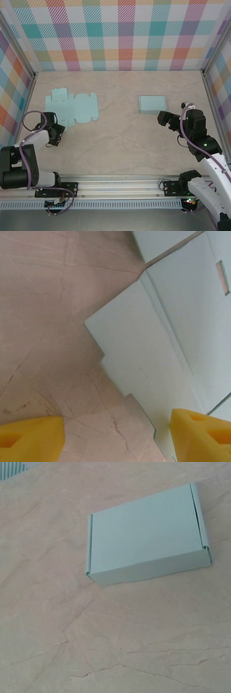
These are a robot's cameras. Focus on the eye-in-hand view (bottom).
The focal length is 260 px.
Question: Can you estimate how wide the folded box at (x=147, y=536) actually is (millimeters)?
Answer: Roughly 150 millimeters.

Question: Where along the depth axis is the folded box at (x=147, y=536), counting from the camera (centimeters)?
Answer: Roughly 32.4 centimeters.

